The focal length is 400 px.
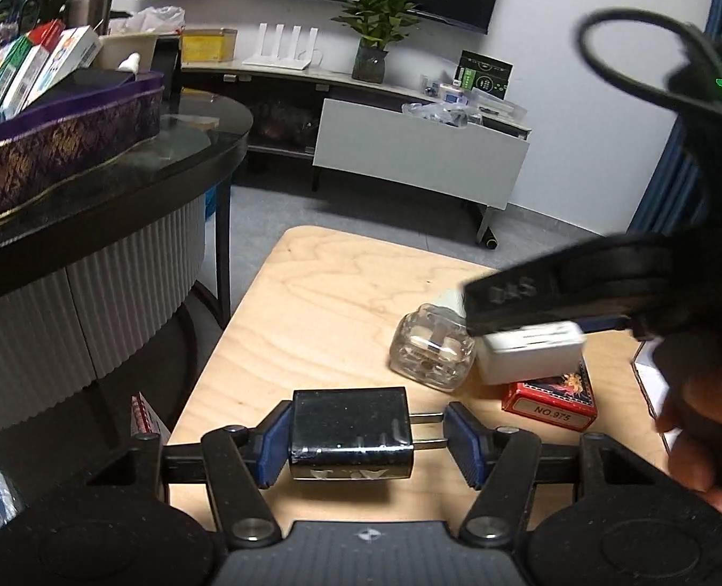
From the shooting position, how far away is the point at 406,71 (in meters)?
1.388

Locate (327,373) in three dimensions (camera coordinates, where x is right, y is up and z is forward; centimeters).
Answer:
(-2.0, -4.8, 23.4)

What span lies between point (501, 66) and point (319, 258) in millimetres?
1337

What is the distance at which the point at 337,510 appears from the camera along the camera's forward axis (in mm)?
164

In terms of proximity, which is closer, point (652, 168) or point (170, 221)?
point (170, 221)

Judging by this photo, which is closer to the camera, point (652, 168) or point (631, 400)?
point (631, 400)

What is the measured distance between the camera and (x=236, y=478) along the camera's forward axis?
76mm

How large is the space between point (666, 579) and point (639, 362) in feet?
1.095

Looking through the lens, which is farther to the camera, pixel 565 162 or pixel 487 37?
pixel 565 162

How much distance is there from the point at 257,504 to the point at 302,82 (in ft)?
4.321

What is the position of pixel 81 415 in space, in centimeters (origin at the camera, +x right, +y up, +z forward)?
(-35.5, -14.7, 39.6)

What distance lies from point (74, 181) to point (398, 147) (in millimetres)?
978

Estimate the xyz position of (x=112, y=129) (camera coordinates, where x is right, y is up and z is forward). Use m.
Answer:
(-0.206, 0.139, 0.265)

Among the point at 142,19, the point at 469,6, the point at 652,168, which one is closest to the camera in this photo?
the point at 142,19

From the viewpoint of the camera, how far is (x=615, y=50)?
45.77 inches

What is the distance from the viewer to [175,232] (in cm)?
41.4

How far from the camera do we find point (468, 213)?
1.577 metres

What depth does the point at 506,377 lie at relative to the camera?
22.0cm

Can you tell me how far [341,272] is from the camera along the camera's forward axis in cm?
32.7

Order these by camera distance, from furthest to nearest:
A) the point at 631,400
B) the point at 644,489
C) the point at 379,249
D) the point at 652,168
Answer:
the point at 652,168
the point at 379,249
the point at 631,400
the point at 644,489

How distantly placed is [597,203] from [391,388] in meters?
1.851

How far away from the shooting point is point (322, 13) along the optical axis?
124.0 cm

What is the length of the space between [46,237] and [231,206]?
1.082 metres
